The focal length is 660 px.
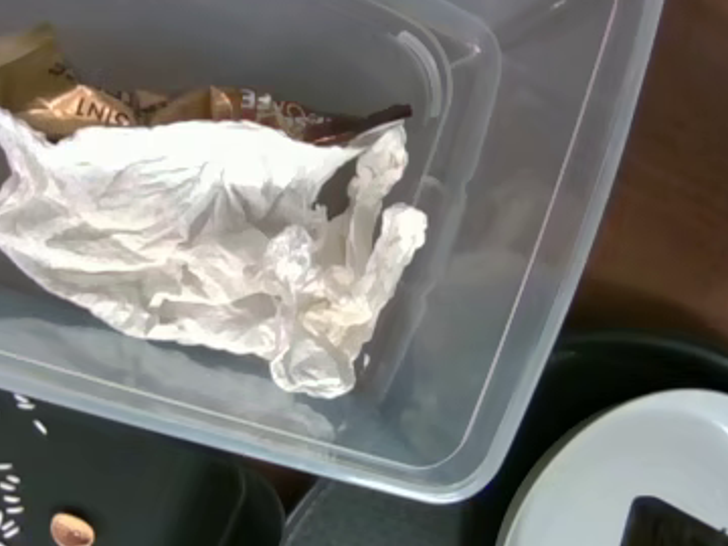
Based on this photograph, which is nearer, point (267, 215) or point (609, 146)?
point (609, 146)

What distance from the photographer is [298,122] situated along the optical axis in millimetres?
244

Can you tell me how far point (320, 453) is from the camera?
0.188 m

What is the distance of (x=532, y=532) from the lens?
32.1 centimetres

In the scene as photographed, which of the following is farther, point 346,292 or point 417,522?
point 417,522

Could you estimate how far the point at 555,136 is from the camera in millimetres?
222

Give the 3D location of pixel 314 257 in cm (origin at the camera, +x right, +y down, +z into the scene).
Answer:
(-1.9, -0.6, 24.8)

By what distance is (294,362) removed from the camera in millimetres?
242

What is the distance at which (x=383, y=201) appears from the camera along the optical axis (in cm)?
29.3

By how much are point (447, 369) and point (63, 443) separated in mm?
157

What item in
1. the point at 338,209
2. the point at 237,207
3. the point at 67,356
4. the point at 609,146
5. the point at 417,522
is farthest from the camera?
the point at 417,522

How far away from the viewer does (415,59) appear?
29.2 centimetres

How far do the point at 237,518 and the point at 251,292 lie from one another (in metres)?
0.105

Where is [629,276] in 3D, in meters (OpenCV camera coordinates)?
(0.131, 0.002, 0.339)

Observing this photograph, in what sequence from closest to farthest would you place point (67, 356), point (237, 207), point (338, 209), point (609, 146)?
point (609, 146), point (67, 356), point (237, 207), point (338, 209)

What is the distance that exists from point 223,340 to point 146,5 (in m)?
0.137

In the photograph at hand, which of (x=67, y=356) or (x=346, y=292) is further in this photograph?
(x=346, y=292)

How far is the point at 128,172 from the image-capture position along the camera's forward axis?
0.229m

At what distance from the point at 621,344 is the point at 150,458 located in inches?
8.86

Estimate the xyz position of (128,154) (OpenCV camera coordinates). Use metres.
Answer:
(-0.082, -0.041, 0.224)

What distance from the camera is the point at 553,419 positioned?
325 millimetres

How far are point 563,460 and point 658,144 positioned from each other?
0.533ft

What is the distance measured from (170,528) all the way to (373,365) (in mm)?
112
